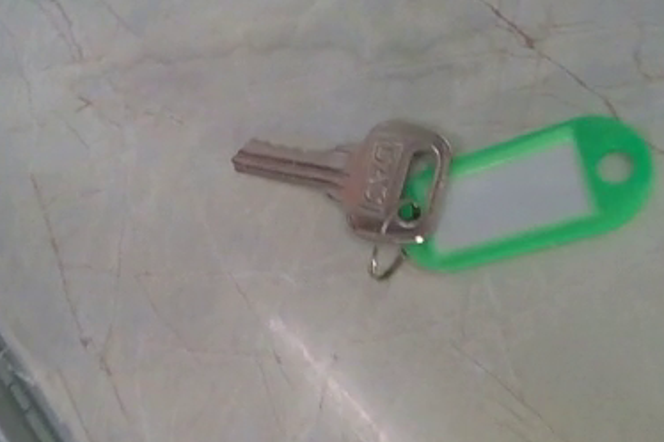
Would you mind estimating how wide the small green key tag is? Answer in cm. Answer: 2.1
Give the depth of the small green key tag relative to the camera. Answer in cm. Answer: 13.0
